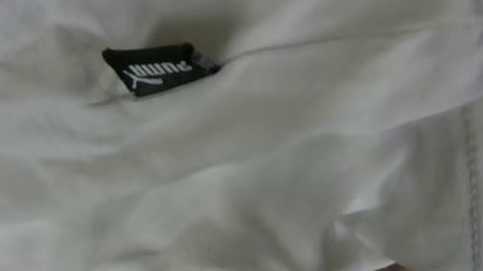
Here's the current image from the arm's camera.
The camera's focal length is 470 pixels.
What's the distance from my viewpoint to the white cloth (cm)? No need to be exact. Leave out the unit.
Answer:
9
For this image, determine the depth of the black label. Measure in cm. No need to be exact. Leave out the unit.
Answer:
10
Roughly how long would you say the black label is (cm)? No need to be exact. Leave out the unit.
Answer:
2
